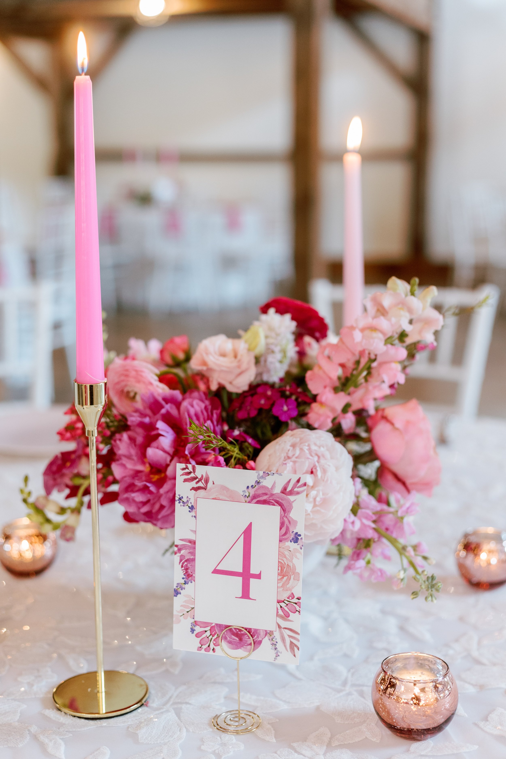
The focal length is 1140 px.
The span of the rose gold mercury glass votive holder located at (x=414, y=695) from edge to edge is 6.8 centimeters.
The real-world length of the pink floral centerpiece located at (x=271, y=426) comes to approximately 37.6 centimeters.
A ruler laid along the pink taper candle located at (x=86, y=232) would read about 27.0 centimeters.
